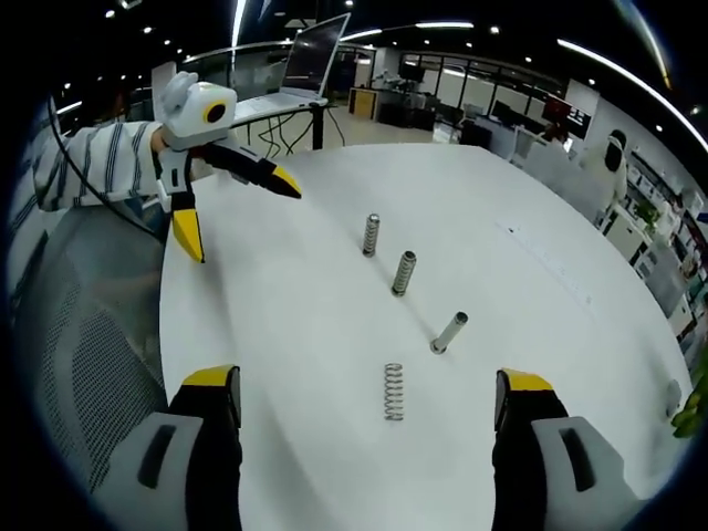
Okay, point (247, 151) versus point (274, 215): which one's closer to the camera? Point (247, 151).
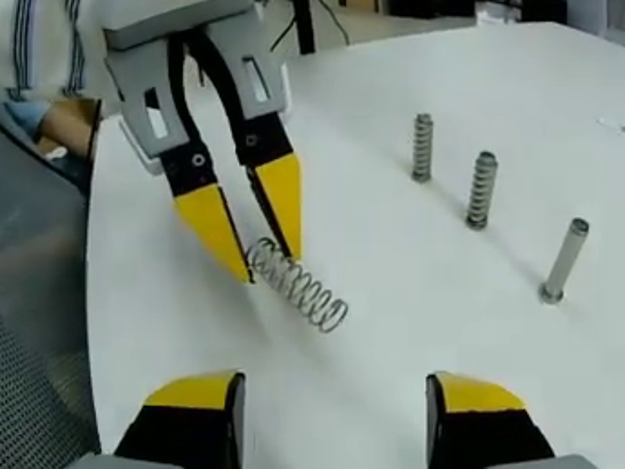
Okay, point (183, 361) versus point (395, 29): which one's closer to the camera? Point (183, 361).
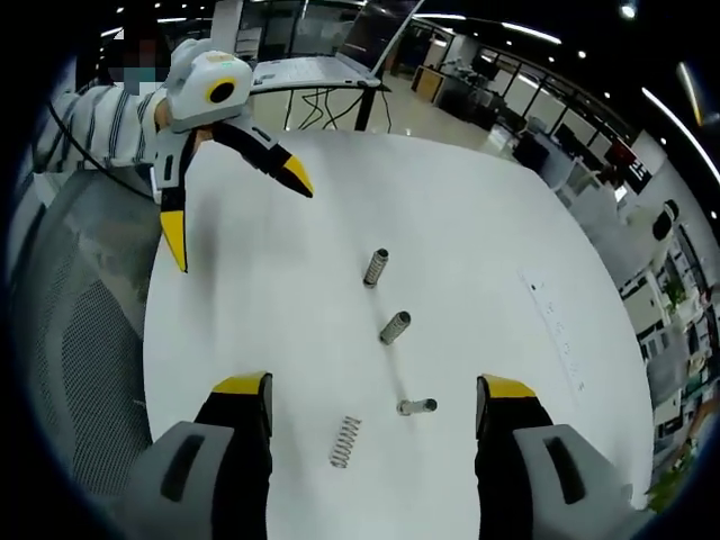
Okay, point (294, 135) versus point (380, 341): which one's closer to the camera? Point (380, 341).
